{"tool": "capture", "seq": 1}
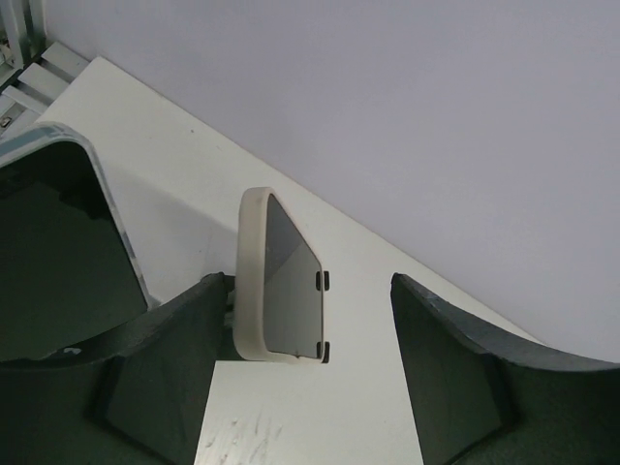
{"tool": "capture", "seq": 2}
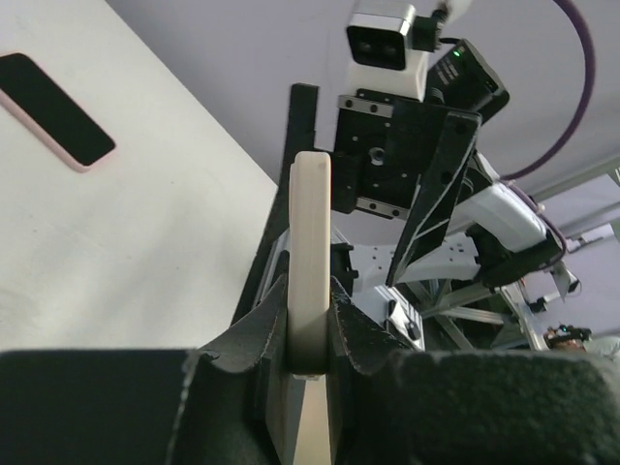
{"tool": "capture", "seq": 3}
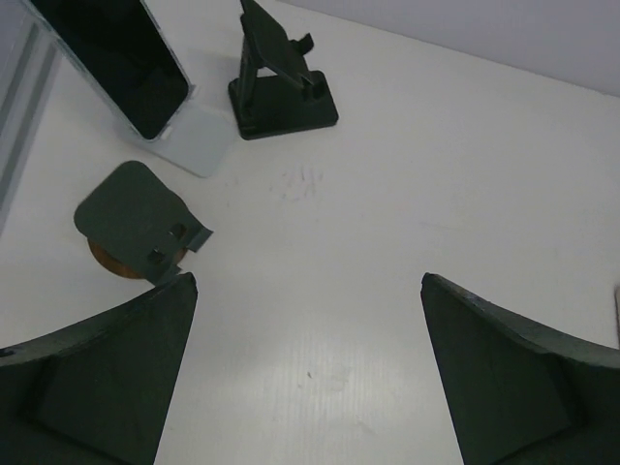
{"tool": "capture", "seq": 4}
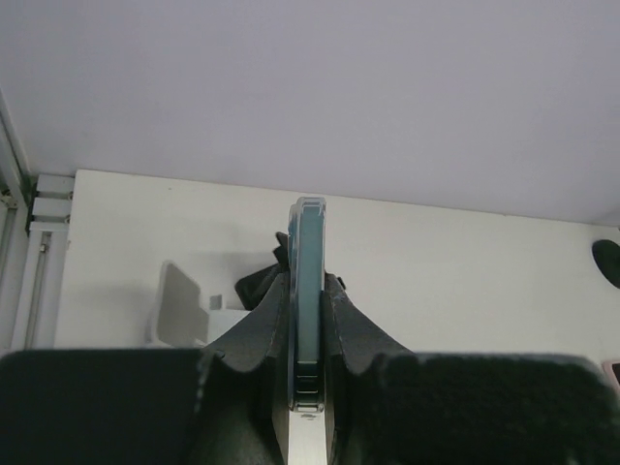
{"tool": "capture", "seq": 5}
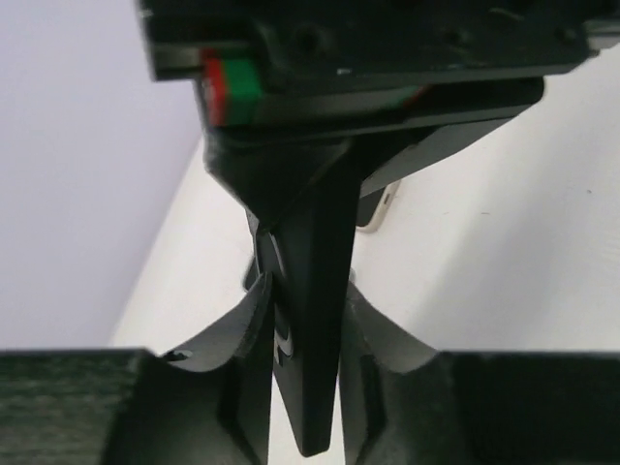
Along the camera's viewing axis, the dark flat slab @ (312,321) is 111 mm out.
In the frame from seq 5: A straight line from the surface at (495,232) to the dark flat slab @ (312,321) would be 232 mm long.
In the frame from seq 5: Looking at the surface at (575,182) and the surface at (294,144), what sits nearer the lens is the surface at (294,144).
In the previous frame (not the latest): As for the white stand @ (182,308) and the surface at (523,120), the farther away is the surface at (523,120).
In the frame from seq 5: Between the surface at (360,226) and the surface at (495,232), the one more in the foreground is the surface at (495,232).
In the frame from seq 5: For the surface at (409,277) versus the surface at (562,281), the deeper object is the surface at (409,277).
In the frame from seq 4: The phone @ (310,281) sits 127 mm from the camera.
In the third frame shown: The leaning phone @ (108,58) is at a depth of 274 mm.
